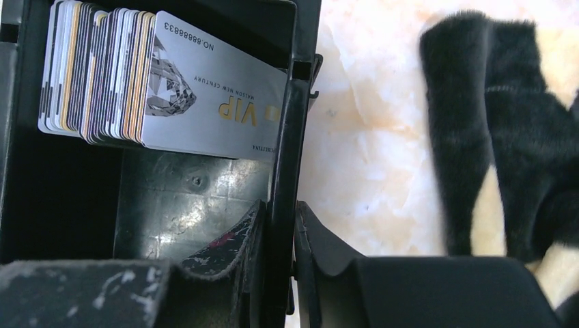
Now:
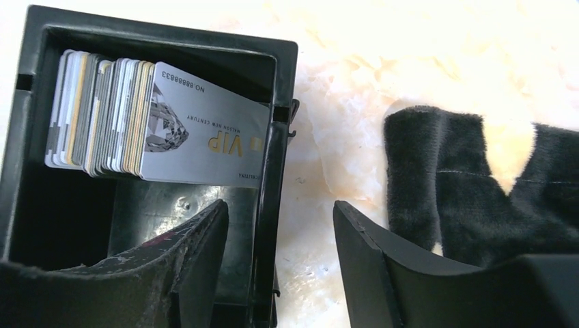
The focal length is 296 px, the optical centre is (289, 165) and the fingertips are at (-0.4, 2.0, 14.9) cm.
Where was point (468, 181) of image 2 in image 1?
[520, 97]
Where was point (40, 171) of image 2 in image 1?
[33, 136]
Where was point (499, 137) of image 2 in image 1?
[555, 44]
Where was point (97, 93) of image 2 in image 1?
[93, 49]
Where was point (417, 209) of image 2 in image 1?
[466, 129]
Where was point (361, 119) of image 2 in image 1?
[393, 40]
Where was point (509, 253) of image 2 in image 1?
[571, 174]
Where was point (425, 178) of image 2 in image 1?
[472, 94]
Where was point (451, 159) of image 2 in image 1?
[500, 74]
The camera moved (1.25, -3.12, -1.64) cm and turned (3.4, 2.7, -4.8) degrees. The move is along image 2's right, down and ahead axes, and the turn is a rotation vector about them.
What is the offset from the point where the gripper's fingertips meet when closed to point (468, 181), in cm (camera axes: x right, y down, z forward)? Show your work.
In image 1: (520, 97)
Lens distortion: small
Without the rotation = (520, 97) rotated by (-3.4, -2.7, 4.8) degrees = (500, 135)
Disparity in y = 135 - 181 = -46 px
Pixels from centre = 135 - 165 = -30 px
Depth = (focal length * move down - pixels from centre * move ahead) / disparity = (296 * (-3.12) - (-30) * (-1.64)) / (-46) = (-923.52 - 49.2) / (-46) = -972.72 / (-46) = 21.1 cm
Right of the camera = (x - centre x) * depth / focal length = (468 - 289) * 21.1 / 296 = 12.8 cm
Down from the camera = (y - centre y) * depth / focal length = (181 - 165) * 21.1 / 296 = 1.1 cm
Offset = (right, down, depth) - fingertips = (12.8, 1.1, 21.1) - (-0.4, 2.0, 14.9) = (13.2, -0.9, 6.2) cm
Would the fingertips close on that exact spot? no
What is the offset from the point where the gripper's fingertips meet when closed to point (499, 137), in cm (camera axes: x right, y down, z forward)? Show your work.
In image 1: (555, 44)
Lens distortion: small
Without the rotation = (555, 44) rotated by (-3.4, -2.7, 4.8) degrees = (534, 89)
Disparity in y = 89 - 137 = -48 px
Pixels from centre = 89 - 165 = -76 px
Depth = (focal length * move down - pixels from centre * move ahead) / disparity = (296 * (-3.12) - (-76) * (-1.64)) / (-48) = (-923.52 - 124.64) / (-48) = -1048.16 / (-48) = 21.8 cm
Right of the camera ~ 15.6 cm
Down from the camera ~ -2.2 cm
Offset = (right, down, depth) - fingertips = (15.6, -2.2, 21.8) - (-0.4, 2.0, 14.9) = (16.0, -4.2, 6.9) cm
Would the fingertips close on that exact spot? no
